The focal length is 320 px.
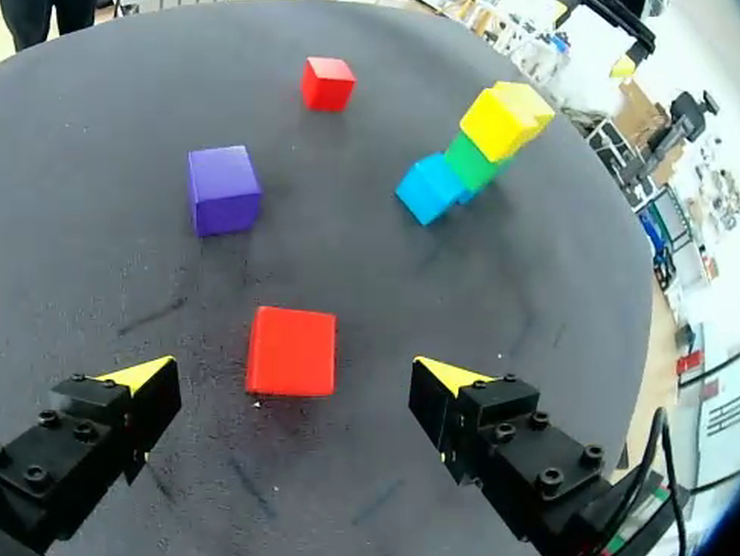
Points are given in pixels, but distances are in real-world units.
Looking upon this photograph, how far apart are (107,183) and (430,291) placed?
0.188 meters

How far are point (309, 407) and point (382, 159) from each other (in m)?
0.161

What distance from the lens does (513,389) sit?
0.082 m

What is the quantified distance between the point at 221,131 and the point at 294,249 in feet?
0.301

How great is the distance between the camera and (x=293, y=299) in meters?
0.144

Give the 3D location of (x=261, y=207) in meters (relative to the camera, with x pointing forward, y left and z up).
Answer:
(0.156, 0.056, 0.036)

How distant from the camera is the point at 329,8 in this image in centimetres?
31.8

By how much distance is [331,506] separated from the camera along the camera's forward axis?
11.3 cm

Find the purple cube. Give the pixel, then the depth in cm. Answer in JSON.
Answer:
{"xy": [223, 189], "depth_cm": 12.0}

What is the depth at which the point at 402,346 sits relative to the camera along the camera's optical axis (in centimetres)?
15.7

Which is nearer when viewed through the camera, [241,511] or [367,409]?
[241,511]

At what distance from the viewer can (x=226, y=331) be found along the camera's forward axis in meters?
0.126

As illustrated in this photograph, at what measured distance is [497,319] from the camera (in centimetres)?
19.0

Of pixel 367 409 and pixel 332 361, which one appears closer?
pixel 332 361

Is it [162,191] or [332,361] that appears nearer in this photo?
[332,361]

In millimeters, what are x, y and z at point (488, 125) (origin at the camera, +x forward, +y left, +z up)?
(155, -68, 80)

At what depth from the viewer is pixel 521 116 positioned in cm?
14.3

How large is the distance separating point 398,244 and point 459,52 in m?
0.423
